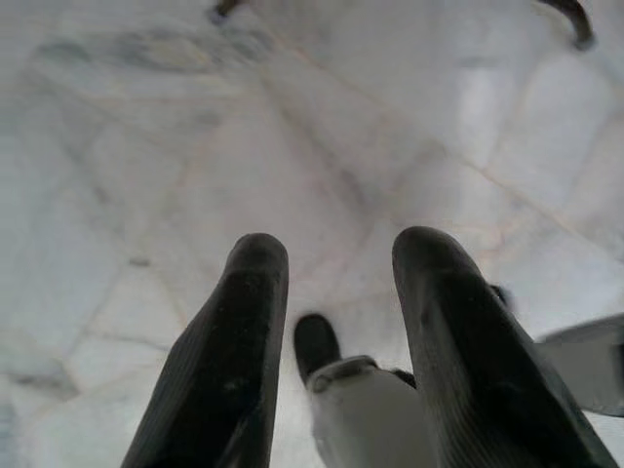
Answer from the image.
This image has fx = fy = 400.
is the point at (343, 331) further away than 90 centimeters from cam
(Y/N) -> N
Range to the point at (309, 300)? Give it in centimeters. -> 63.9 centimeters, roughly.
Estimate the distance between the camera and the point at (562, 230). Give it in centimeters. -> Around 66.3 centimeters.
Please tell me the depth of the point at (193, 291) as seen from the camera. Give it in centimeters. -> Approximately 63.3 centimeters.
Determine whether the point at (452, 189) is positioned at a distance of less than 100 centimeters from the camera. (Y/N) -> Y
Tell me the distance from the viewpoint to the point at (396, 148). Give it in centimeters. -> The depth is 65.8 centimeters.
I want to know how far the point at (169, 247) is from the camera. Give it in centimeters. -> The camera is 63.6 centimeters from the point at (169, 247).
